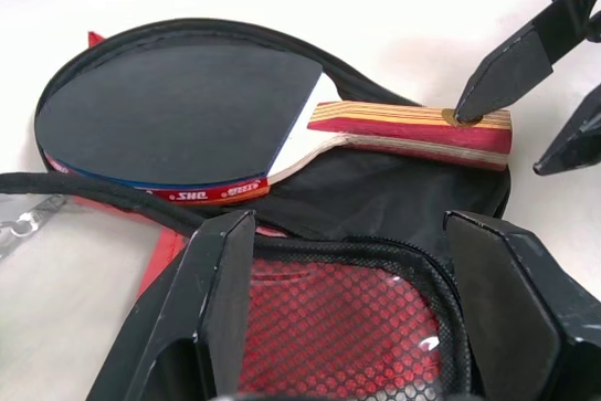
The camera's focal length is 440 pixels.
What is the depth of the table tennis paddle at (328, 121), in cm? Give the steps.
Real size ≈ 23.7 cm
Opposite edges: (35, 128), (508, 117)
Size in pixels = √((508 - 35)² + (128 - 117)²) = 473 px
Depth = focal length · real size / size in pixels = 440 · 23.7 / 473 = 22.0 cm
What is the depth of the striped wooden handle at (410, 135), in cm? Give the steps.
Real size ≈ 9.8 cm
Opposite edges: (309, 129), (511, 141)
Size in pixels = √((511 - 309)² + (141 - 129)²) = 202 px
Depth = focal length · real size / size in pixels = 440 · 9.8 / 202 = 21.3 cm
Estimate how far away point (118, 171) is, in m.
0.196
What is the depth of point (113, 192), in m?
0.188
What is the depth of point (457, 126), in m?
0.210
